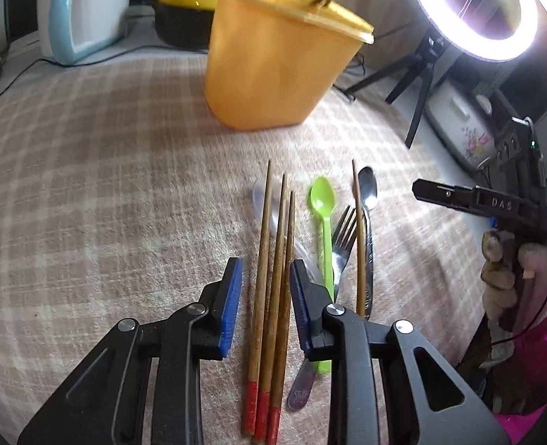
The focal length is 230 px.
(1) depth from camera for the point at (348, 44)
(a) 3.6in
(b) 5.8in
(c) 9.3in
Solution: b
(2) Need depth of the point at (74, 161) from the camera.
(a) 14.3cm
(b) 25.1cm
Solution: a
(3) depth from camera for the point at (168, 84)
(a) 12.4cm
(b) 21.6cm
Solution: b
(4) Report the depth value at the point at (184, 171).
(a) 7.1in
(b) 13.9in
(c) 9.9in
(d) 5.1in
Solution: a
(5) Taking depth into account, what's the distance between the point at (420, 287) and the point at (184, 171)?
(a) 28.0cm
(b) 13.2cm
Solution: a
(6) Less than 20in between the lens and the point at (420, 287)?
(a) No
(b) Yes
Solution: b
